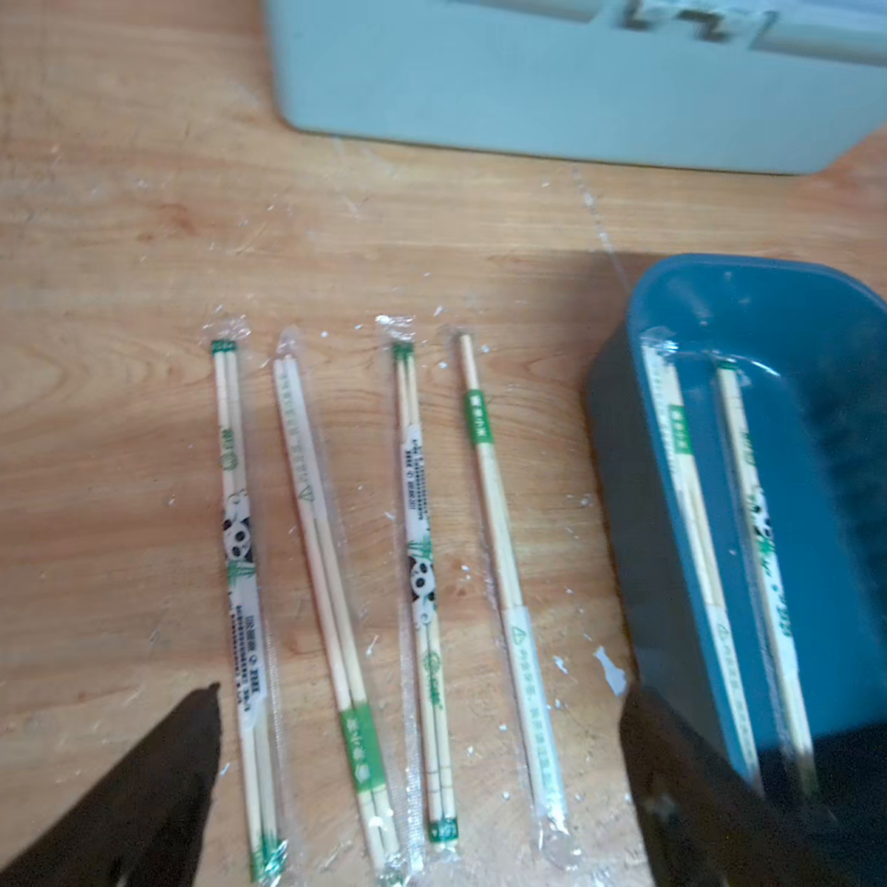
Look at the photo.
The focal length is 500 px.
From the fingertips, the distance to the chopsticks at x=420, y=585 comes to twelve centimetres.
